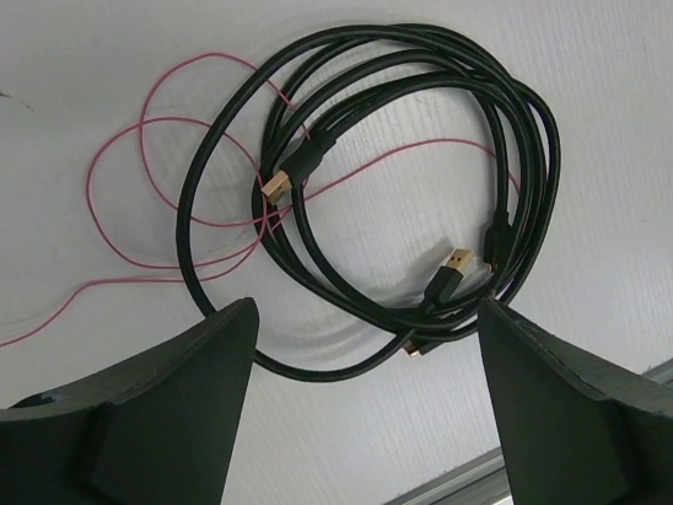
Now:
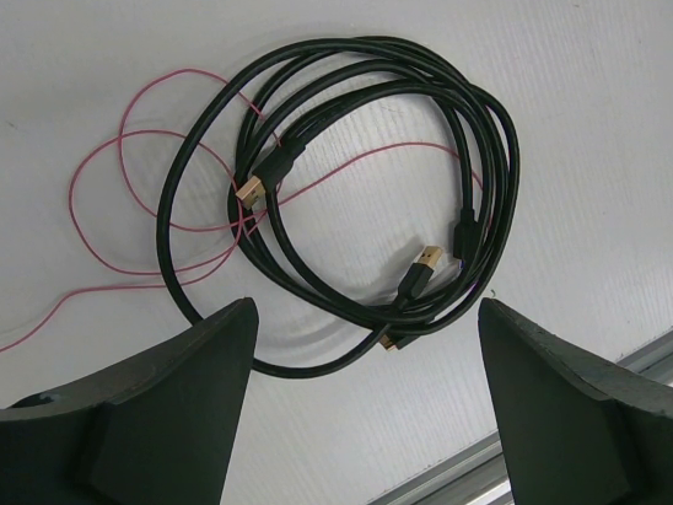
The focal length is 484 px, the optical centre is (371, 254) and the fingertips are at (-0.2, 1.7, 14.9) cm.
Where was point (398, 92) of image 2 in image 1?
[436, 86]
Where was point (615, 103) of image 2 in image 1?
[665, 104]
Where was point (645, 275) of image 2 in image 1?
out of view
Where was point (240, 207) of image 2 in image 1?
[264, 202]
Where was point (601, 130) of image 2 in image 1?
[647, 132]
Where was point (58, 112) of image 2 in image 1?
[77, 94]
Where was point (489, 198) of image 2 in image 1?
[526, 201]
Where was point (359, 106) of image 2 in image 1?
[394, 99]
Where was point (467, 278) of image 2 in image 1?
[498, 284]
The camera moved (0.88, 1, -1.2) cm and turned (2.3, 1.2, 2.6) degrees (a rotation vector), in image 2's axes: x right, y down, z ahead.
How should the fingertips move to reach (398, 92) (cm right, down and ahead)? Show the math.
Match in image 1: (436, 86)
Lens distortion: small
Corrected for the turn = (436, 86) rotated by (-2.3, -1.2, -2.6) degrees = (418, 105)
Disparity in x = 418 − 398 = 20 px
Pixels from centre = 418 − 371 = 47 px
Depth = (focal length × move right − pixels from centre × move ahead) ÷ disparity = (484 × 0.88 − 47 × (-1.2)) ÷ 20 = (425.92 − (-56.4)) ÷ 20 = 482.32 ÷ 20 = 24.1 cm
Right of the camera = (x − centre x) × depth ÷ focal length = (398 − 371) × 24.1 ÷ 484 = 1.3 cm
Down from the camera = (y − centre y) × depth ÷ focal length = (92 − 254) × 24.1 ÷ 484 = -8.1 cm
From the fingertips = (right, down, depth) − fingertips = (1.3, -8.1, 24.1) − (-0.2, 1.7, 14.9) = (1.5, -9.8, 9.2) cm
Is that point where the fingertips would close? no
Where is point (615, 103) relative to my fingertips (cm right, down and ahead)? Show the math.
Match in image 1: (665, 104)
Lens distortion: small
Corrected for the turn = (665, 104) rotated by (-2.3, -1.2, -2.6) degrees = (641, 114)
Disparity in x = 641 − 615 = 26 px
Pixels from centre = 641 − 371 = 270 px
Depth = (focal length × move right − pixels from centre × move ahead) ÷ disparity = (484 × 0.88 − 270 × (-1.2)) ÷ 26 = (425.92 − (-324)) ÷ 26 = 749.92 ÷ 26 = 28.8 cm
Right of the camera ≈ 14.8 cm
Down from the camera ≈ -9.1 cm
From the fingertips = (right, down, depth) − fingertips = (14.8, -9.1, 28.8) − (-0.2, 1.7, 14.9) = (15.0, -10.8, 13.9) cm
Is that point where the fingertips would close? no
